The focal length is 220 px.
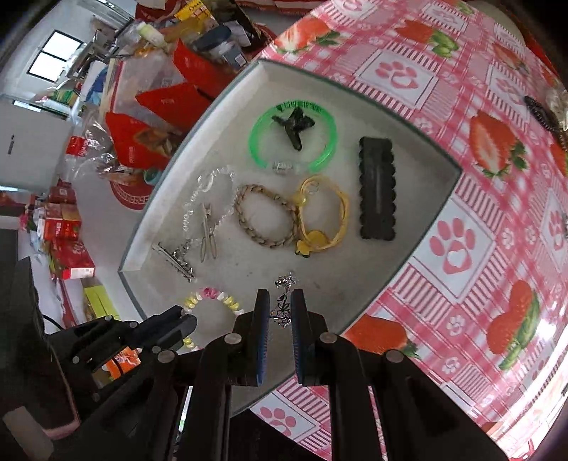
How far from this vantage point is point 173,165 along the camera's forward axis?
191mm

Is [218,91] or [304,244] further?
[218,91]

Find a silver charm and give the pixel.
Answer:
(283, 304)

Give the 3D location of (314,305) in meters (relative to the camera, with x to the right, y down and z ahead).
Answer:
(0.029, 0.050, 0.168)

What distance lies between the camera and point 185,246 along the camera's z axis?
0.21 meters

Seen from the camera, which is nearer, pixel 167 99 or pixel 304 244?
pixel 304 244

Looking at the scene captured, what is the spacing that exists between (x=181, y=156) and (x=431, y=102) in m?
0.26

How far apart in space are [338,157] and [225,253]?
12.9 cm

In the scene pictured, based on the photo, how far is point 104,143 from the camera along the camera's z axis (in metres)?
0.38

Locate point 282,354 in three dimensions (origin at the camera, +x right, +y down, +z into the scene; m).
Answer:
(0.004, 0.099, 0.175)

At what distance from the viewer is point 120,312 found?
1117 mm

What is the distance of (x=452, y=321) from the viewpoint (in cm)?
13.1

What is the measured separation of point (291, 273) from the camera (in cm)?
17.4

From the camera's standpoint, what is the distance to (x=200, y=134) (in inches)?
7.44

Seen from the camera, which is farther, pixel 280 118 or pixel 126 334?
pixel 280 118

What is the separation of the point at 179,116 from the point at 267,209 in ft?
1.05

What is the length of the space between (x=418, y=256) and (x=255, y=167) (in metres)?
0.16

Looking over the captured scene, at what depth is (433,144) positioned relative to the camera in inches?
4.52
